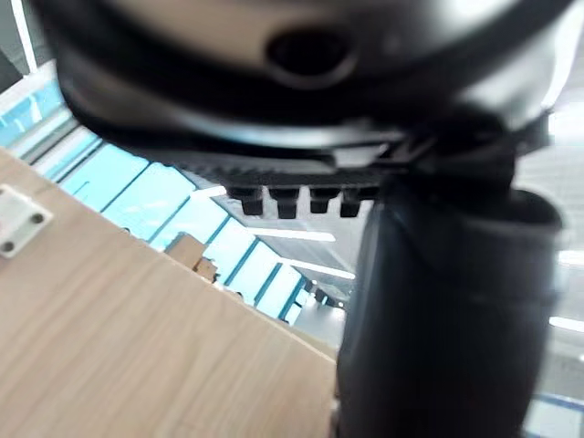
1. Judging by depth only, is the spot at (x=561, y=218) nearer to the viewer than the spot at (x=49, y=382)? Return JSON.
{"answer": true}
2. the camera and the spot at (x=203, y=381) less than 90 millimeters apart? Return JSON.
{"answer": false}
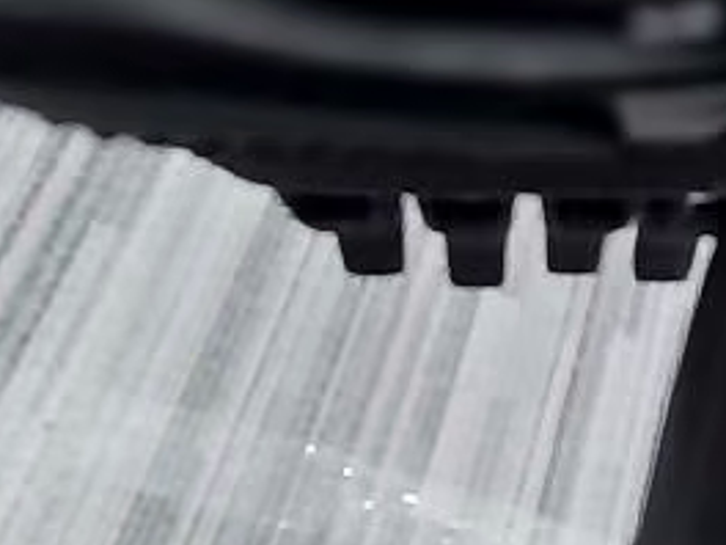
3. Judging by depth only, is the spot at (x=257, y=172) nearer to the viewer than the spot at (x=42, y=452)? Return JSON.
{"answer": true}
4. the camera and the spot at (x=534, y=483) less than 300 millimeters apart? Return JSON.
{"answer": false}
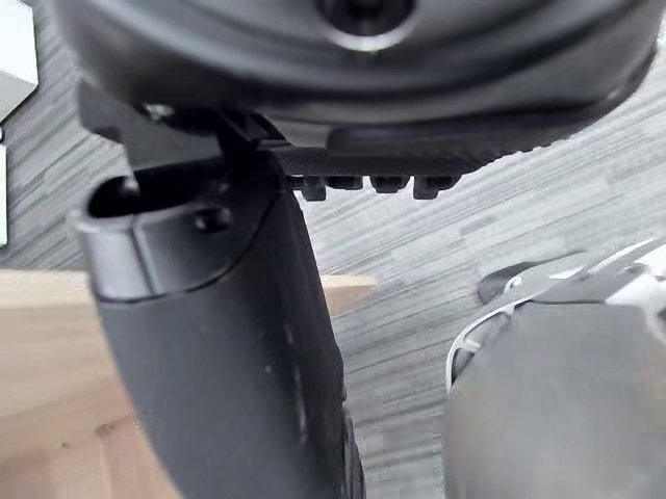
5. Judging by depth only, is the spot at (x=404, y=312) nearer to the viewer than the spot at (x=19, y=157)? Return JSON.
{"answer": true}
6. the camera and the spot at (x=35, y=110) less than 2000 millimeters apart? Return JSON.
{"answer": true}
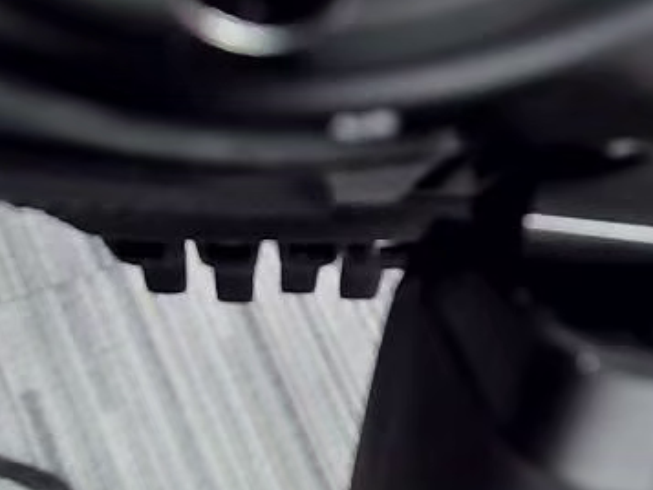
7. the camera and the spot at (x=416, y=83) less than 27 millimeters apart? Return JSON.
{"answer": false}
